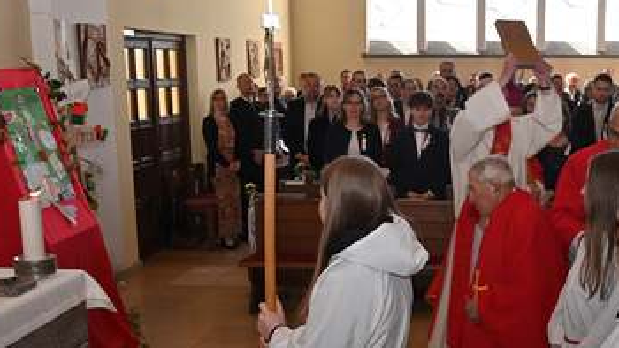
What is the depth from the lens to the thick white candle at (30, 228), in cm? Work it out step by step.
Edges: (29, 196), (35, 260)
True span parallel to the image plane ~ 24.6 cm
Span in pixels = sqrt((35 - 29)**2 + (260 - 196)**2) = 64 px
Focal length ~ 920 px
Distance from the camera = focal length * true span / span in pixels = 920 * 24.6 / 64 = 353.6 cm
